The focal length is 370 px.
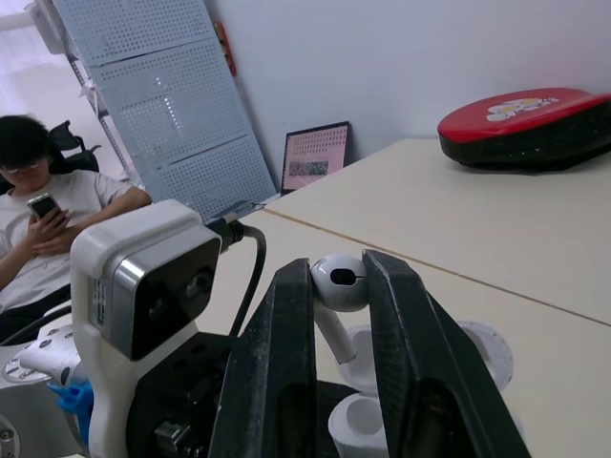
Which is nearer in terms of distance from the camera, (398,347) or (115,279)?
(398,347)

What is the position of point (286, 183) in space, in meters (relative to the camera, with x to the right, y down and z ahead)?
(-0.065, -0.143, 1.146)

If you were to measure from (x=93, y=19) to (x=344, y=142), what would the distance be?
83.5cm

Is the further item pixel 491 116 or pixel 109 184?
pixel 109 184

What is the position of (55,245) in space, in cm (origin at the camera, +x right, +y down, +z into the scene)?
(-70.1, 4.3, 101.9)

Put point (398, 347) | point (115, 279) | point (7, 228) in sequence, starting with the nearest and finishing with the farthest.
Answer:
1. point (398, 347)
2. point (115, 279)
3. point (7, 228)

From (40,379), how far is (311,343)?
0.580ft

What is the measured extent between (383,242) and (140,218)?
0.334 meters

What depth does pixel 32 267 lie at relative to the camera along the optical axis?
3.393 feet

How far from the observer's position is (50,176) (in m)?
1.125

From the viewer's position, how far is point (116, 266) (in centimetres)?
11.2

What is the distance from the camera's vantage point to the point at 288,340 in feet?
0.214

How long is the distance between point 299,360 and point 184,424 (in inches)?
3.55

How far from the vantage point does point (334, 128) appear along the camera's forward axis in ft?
3.143

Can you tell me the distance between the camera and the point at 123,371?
0.132m

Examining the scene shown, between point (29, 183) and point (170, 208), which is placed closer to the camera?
point (170, 208)

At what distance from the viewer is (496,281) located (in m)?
0.306

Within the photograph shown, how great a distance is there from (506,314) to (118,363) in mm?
253

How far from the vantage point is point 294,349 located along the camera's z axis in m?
0.063

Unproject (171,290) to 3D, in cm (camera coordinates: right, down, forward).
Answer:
(-4.5, 2.0, 12.3)

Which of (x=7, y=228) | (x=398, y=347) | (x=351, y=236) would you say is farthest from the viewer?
(x=7, y=228)

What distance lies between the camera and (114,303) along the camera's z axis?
0.373 ft

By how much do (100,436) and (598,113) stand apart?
21.29 inches
